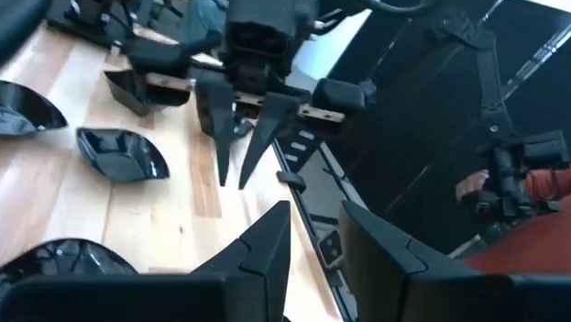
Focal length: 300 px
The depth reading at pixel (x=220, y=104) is 0.23 m.
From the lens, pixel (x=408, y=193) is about 2.14 m away.
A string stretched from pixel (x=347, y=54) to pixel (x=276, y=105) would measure 2.98 m.
